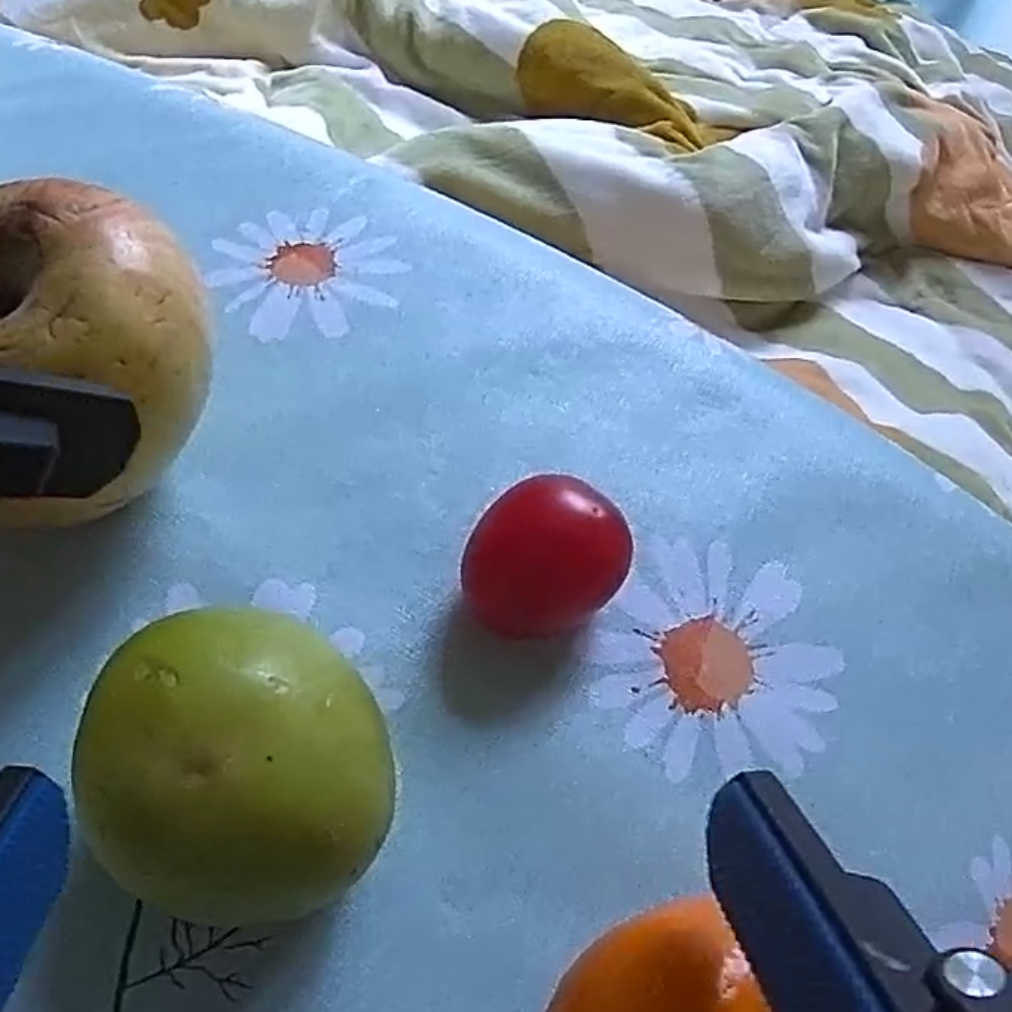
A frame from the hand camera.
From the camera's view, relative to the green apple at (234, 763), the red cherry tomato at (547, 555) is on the right.
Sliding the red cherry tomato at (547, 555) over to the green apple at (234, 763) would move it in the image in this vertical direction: down.
